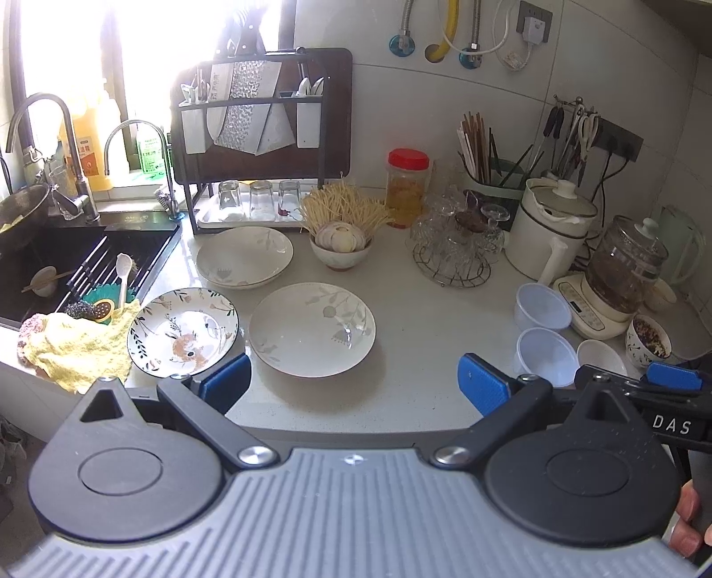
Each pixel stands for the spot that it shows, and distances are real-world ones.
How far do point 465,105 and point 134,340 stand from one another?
81.3 centimetres

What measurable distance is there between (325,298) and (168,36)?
79.2cm

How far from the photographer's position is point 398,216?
752 millimetres

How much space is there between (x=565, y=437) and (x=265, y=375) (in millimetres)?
431

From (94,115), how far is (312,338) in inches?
32.17

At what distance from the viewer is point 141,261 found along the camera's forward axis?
2.327ft

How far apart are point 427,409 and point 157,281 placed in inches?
20.64

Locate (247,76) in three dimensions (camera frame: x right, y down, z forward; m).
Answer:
(-0.190, -0.358, 0.490)

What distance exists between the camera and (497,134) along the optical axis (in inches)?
28.20

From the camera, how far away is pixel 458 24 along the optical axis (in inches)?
21.07

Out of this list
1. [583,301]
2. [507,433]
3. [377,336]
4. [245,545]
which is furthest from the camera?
[583,301]

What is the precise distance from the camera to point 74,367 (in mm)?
372

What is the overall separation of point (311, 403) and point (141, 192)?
771 millimetres

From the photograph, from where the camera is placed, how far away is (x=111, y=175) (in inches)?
28.86

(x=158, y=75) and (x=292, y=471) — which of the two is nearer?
(x=292, y=471)

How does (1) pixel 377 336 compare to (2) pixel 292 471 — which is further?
(1) pixel 377 336

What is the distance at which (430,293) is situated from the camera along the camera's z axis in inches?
23.73

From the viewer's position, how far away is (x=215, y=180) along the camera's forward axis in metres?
0.686

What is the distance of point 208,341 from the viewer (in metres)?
0.467

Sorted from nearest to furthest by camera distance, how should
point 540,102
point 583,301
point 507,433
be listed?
point 507,433
point 583,301
point 540,102

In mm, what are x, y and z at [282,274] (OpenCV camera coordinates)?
(-134, -10, 607)

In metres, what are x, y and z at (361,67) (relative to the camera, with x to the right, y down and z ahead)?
(0.013, -0.457, 0.620)

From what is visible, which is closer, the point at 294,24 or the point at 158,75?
the point at 294,24
